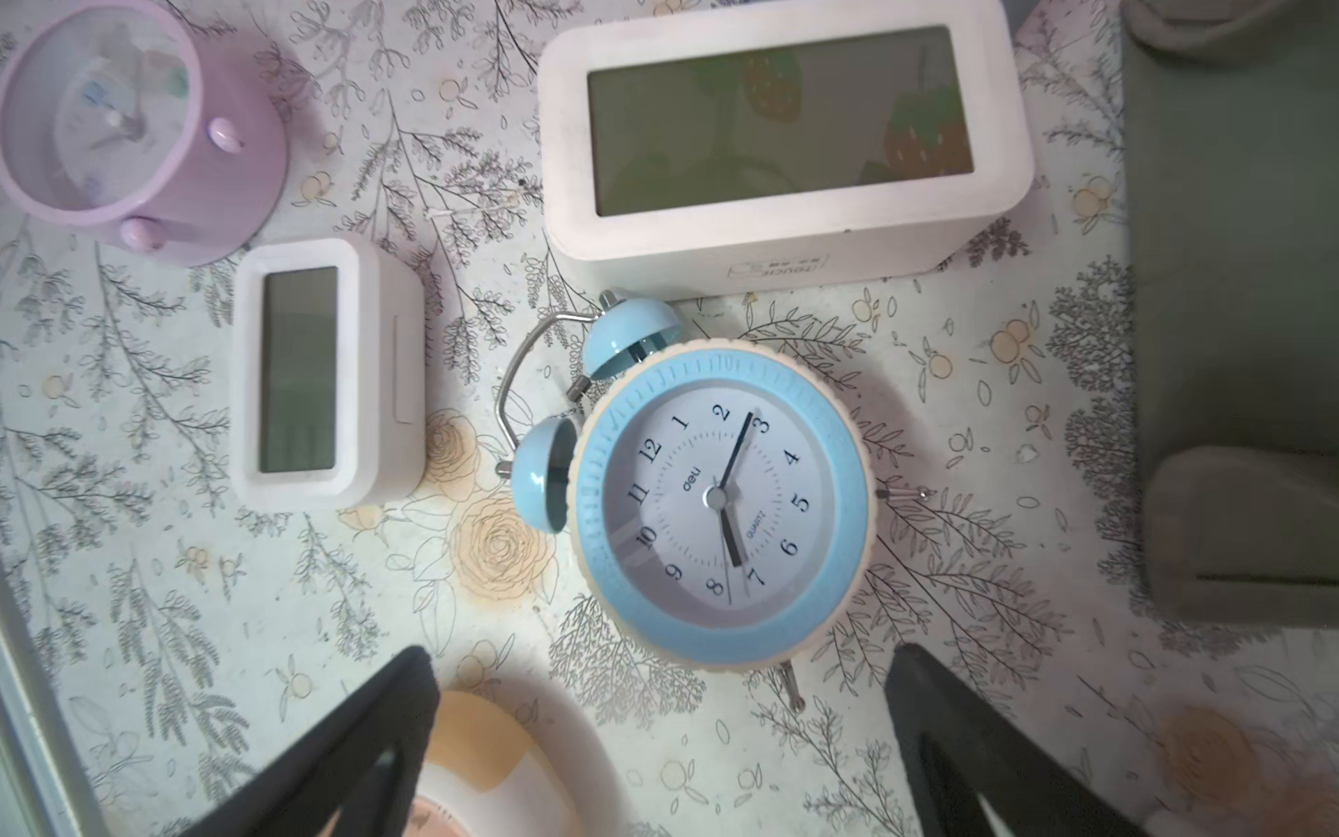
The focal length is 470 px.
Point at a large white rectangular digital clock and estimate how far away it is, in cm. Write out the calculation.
Pixel: (782, 137)
Edge pixels: (542, 169), (1024, 118)
Apparent size = √((1024 - 542)² + (169 - 118)²) = 485 px
True size ≈ 13.9 cm
Depth = focal length · true size / apparent size = 470 · 13.9 / 485 = 13.5 cm
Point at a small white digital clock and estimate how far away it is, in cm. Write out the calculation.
Pixel: (327, 378)
Edge pixels: (327, 238), (327, 508)
Apparent size = 508 - 238 = 270 px
True size ≈ 8.5 cm
Depth = focal length · true size / apparent size = 470 · 8.5 / 270 = 14.8 cm
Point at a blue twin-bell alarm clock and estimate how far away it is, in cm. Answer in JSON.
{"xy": [724, 499], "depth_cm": 12.8}
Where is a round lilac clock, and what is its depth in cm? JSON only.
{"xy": [123, 123], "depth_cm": 17.3}
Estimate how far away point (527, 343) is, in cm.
18.1
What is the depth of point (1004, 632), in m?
0.16
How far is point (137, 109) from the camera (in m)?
0.18
